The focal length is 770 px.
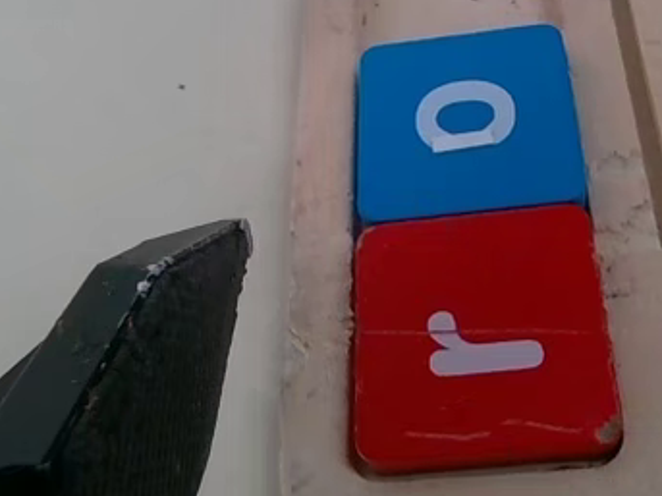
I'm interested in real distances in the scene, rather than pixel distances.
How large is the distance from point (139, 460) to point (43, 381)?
12 mm

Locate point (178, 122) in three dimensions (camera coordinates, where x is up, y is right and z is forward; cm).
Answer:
(2.1, -2.5, 12.7)

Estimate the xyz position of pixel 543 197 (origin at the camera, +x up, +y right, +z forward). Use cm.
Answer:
(0.6, 2.7, 9.6)

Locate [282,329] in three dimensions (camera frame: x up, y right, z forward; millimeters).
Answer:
(-11, -6, 106)

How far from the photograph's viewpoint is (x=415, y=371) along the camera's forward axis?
0.299 ft

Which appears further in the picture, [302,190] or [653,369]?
[302,190]

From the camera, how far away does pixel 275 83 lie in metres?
0.127

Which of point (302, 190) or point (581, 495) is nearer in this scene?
point (581, 495)

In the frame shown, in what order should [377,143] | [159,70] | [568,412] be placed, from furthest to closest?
1. [159,70]
2. [377,143]
3. [568,412]

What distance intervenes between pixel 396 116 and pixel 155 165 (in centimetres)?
4.1

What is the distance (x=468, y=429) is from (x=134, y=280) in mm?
40

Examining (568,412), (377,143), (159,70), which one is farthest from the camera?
(159,70)

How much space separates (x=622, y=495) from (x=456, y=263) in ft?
0.110

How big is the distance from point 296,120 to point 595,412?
0.065 metres

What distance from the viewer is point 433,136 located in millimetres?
105

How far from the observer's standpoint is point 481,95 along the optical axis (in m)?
0.105

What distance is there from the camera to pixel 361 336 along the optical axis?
95mm

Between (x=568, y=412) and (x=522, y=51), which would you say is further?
(x=522, y=51)

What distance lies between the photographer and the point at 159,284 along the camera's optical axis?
0.078 meters

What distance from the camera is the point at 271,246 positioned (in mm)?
114

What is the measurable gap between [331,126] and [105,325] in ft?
0.178

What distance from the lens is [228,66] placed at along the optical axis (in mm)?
130

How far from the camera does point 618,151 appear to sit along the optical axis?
103 millimetres
